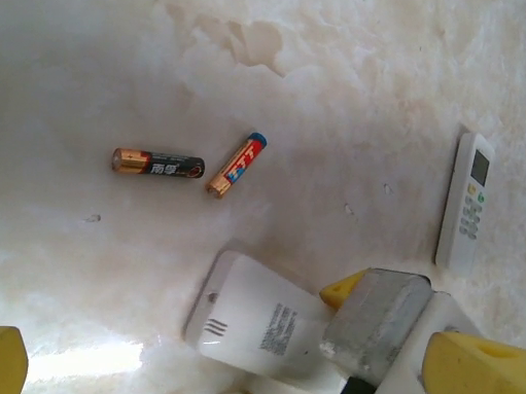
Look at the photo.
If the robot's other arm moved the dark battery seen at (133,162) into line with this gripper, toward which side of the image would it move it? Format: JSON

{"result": "right"}

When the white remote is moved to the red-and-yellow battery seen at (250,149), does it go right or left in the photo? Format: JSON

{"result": "left"}

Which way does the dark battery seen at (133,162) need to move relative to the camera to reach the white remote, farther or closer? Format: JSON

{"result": "farther"}

